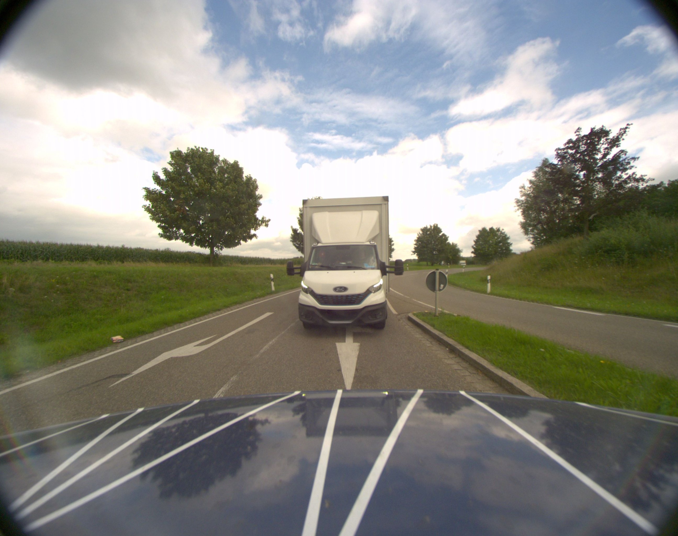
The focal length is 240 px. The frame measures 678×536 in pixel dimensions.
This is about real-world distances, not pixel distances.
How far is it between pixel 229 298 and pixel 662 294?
19.6m

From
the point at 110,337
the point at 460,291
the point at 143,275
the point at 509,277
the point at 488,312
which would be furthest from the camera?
the point at 509,277

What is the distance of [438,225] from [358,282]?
207ft

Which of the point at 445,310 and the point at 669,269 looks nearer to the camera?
the point at 445,310

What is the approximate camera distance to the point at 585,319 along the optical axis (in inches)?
307

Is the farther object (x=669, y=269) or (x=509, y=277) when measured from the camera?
(x=509, y=277)

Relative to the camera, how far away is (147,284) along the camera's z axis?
9550 millimetres

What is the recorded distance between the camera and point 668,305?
31.5 feet

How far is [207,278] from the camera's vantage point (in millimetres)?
12968

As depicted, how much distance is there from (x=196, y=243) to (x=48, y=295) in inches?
584

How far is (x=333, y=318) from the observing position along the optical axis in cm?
532

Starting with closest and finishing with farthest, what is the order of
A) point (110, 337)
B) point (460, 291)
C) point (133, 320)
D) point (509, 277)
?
point (110, 337), point (133, 320), point (460, 291), point (509, 277)

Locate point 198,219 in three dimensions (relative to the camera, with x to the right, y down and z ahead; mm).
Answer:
(-11884, -4323, 19988)

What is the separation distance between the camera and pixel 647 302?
33.5ft

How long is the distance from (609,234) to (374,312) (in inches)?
713

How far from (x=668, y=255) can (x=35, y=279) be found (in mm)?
25452

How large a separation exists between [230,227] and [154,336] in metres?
16.0

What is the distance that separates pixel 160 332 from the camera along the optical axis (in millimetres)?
6213

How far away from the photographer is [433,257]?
192ft

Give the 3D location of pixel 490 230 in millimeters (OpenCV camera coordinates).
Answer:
(42389, -11141, 67172)

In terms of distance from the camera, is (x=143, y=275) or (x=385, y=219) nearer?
(x=385, y=219)

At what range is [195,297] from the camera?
419 inches

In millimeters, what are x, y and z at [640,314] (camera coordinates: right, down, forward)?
(10712, 1573, 8499)
